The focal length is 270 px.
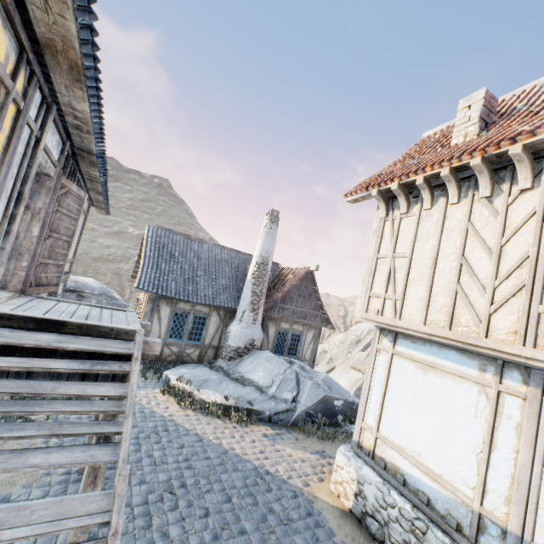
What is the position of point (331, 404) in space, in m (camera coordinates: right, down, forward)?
(2.15, 4.75, 9.77)

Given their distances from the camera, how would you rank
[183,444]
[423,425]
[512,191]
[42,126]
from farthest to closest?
[183,444], [423,425], [512,191], [42,126]

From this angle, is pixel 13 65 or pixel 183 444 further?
pixel 183 444

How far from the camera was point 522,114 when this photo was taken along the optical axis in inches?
207

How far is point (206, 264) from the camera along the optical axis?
13633mm

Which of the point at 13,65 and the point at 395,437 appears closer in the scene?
the point at 13,65

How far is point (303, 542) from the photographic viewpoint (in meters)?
4.72

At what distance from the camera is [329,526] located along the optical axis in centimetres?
521

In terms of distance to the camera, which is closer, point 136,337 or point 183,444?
point 136,337

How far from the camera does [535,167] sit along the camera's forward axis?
3.98 meters

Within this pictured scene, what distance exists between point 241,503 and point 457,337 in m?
5.02

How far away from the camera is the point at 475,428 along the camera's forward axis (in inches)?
171

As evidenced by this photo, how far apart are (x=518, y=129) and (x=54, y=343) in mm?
7400

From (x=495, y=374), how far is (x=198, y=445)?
21.3 ft

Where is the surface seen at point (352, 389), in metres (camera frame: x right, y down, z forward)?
(10.00, 14.66, 33.88)

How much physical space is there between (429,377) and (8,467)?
6.01 meters

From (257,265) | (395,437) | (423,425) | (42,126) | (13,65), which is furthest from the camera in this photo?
(257,265)

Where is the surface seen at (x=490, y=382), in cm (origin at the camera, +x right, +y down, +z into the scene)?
(346, 175, 431)

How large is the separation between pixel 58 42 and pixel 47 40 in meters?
0.11

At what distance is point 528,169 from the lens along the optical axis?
394 cm

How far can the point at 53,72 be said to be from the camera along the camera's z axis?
9.75 ft

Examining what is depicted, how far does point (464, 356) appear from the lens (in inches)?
187

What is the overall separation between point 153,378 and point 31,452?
27.3ft
